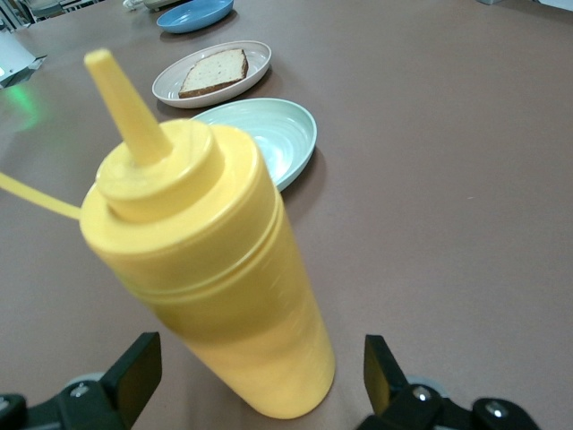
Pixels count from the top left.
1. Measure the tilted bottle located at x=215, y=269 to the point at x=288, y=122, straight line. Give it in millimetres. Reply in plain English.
Around 338 mm, point to point.
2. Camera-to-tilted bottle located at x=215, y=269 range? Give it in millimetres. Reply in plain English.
Close to 98 mm.
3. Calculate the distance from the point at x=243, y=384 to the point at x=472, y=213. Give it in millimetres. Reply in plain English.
About 219 mm, straight-line.
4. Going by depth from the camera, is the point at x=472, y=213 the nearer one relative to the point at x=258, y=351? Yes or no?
No.
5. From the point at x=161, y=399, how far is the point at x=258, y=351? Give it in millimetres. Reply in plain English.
It comes to 139 mm.
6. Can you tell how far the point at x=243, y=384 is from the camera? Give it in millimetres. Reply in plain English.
I'd say 158 mm.
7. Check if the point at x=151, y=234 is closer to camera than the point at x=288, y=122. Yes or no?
Yes.
